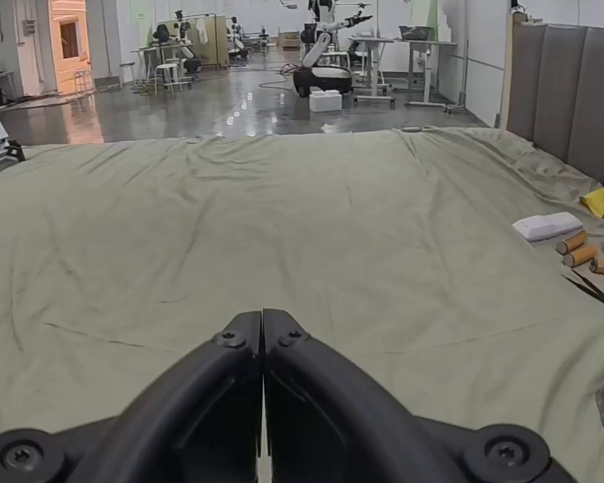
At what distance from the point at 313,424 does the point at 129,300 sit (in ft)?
1.283

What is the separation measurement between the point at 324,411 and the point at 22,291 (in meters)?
0.502

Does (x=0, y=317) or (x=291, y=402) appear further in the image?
(x=0, y=317)

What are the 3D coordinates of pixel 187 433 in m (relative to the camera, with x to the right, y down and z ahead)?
(-0.023, 0.043, 0.066)

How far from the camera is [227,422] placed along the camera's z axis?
83 millimetres

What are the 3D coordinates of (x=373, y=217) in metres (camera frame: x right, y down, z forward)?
(0.120, -0.037, 0.574)

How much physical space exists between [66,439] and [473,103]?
3.499 meters

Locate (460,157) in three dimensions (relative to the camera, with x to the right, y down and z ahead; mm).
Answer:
(398, -192, 786)

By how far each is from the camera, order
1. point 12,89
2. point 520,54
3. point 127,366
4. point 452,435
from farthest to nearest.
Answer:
point 12,89 > point 520,54 > point 127,366 > point 452,435

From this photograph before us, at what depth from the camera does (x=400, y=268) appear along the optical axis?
0.461 meters

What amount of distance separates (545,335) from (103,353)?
1.606 feet

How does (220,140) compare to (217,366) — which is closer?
(217,366)

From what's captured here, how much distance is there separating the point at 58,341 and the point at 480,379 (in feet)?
1.477

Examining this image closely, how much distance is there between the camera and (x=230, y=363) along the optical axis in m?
0.082

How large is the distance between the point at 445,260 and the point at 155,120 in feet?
12.135

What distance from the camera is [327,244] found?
51.5 cm

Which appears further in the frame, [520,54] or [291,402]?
[520,54]

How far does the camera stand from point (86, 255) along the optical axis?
1.539ft

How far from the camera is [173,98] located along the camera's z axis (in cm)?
427.3

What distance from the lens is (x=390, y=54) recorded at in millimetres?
4494

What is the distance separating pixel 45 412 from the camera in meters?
0.252

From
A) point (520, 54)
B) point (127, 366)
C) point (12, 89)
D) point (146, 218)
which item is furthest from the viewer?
point (12, 89)

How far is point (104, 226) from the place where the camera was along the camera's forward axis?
54.5 centimetres
